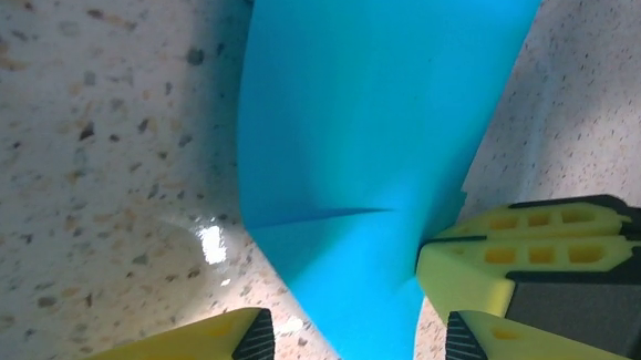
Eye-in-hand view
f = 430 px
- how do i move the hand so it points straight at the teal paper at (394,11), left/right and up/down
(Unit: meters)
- Right by 0.008 m / up by 0.059 m
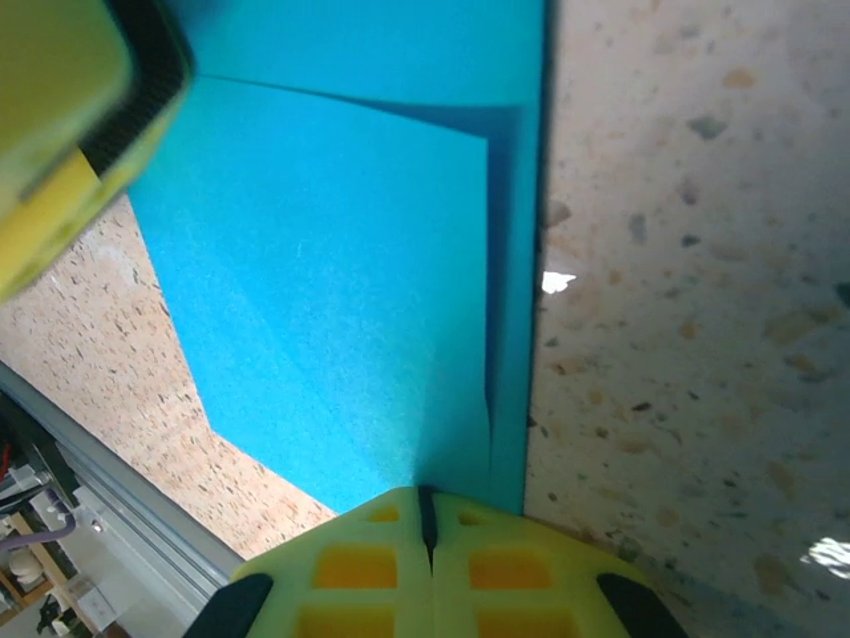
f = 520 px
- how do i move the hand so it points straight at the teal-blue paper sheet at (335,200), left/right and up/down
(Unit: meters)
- Left by 0.014 m / up by 0.056 m
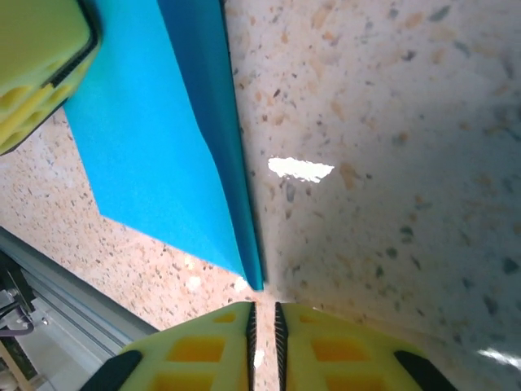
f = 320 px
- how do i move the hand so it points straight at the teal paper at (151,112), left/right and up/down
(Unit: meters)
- Left by 0.036 m / up by 0.053 m
